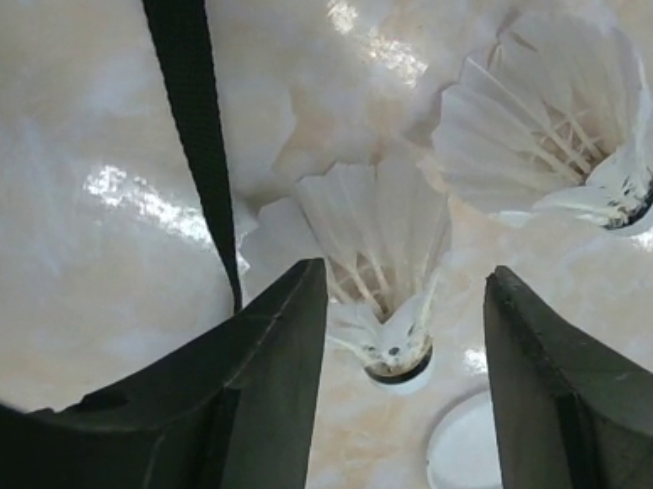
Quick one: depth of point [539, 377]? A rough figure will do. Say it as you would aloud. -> nine centimetres
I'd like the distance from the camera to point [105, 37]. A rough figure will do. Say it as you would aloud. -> eighteen centimetres
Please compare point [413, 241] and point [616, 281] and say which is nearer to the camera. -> point [413, 241]
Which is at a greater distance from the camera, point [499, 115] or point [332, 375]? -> point [332, 375]
